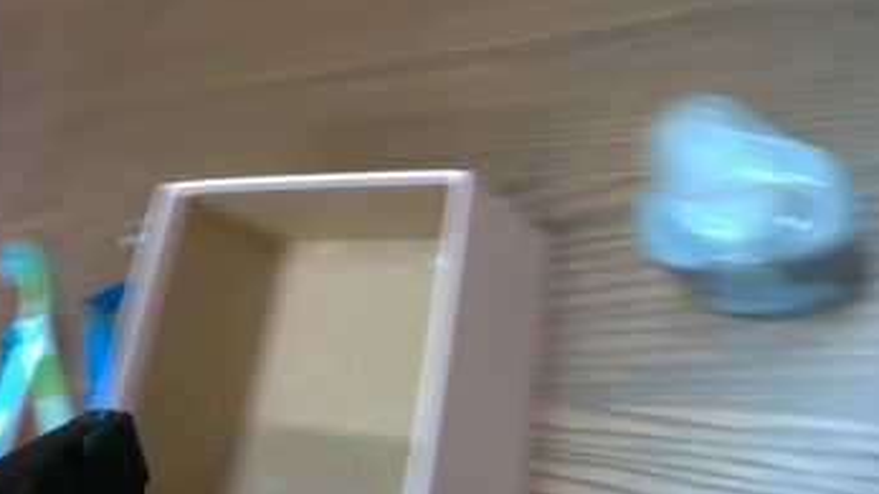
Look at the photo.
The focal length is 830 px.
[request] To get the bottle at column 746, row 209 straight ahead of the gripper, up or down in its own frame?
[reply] down
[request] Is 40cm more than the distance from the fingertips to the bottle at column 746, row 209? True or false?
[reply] true
